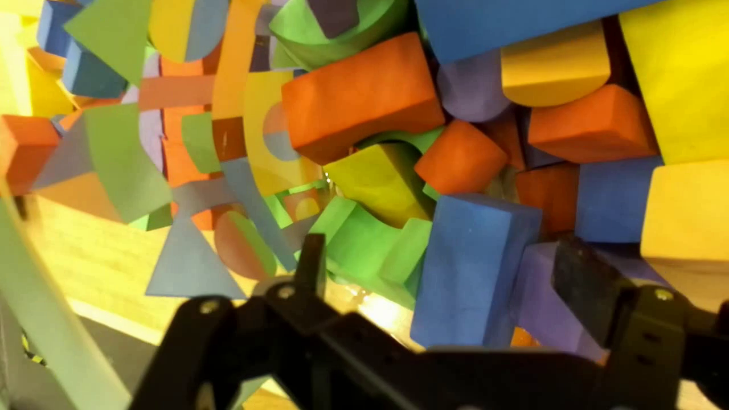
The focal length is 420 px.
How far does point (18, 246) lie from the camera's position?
0.444ft

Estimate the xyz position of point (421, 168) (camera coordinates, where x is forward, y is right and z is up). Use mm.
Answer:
(224, 30, 20)

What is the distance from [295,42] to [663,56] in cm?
14.8

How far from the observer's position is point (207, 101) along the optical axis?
19.7cm

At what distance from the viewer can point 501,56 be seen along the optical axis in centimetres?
18.1

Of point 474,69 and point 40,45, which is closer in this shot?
point 474,69

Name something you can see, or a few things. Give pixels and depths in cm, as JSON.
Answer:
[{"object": "green block", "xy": [361, 250], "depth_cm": 24.0}, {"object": "purple block", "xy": [540, 298], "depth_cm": 18.1}, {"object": "blue block", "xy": [463, 273], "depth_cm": 19.0}]

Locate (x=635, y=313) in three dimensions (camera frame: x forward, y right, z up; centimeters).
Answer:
(10.0, 6.5, -2.6)

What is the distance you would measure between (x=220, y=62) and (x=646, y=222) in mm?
187

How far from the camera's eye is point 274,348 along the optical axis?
0.113m

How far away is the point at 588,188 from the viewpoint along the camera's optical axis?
19.9 centimetres

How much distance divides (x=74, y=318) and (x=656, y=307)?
17.8cm

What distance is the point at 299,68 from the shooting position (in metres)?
0.241

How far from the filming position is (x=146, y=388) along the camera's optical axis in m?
0.080

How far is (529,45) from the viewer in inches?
6.46

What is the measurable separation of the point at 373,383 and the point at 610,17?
162 millimetres

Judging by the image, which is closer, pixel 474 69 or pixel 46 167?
pixel 46 167

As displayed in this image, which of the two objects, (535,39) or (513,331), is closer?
(535,39)
